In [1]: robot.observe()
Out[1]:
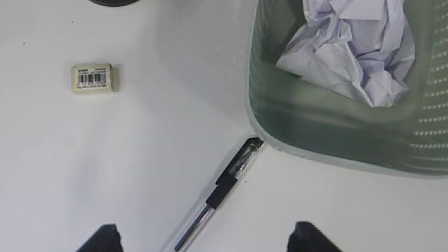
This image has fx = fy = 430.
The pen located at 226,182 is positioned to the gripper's right.
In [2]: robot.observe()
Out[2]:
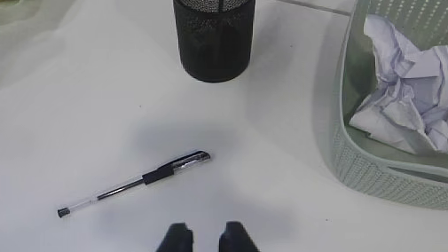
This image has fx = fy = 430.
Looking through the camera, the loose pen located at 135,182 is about 0.417 m away.
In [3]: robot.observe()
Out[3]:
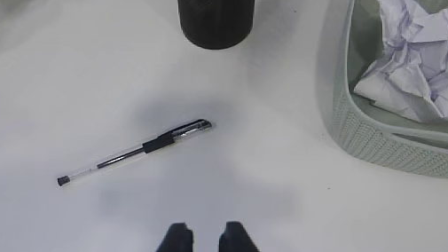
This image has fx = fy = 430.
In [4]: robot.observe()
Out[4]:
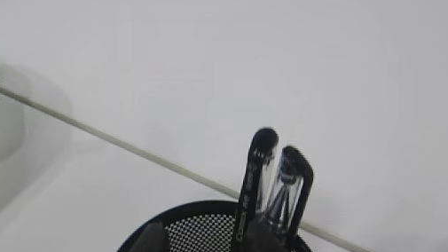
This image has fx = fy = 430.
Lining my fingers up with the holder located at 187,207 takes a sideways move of 0.005 m left.
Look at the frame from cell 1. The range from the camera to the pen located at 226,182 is 0.348 m.
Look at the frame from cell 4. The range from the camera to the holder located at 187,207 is 0.179 m.
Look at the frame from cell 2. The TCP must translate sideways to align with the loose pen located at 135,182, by 0.060 m left.
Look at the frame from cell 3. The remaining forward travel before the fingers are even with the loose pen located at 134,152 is 0.273 m.
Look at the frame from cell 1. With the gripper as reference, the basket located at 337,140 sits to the right.
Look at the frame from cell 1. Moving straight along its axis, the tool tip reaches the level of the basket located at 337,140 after 0.217 m.
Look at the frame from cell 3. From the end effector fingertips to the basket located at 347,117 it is 0.252 m.
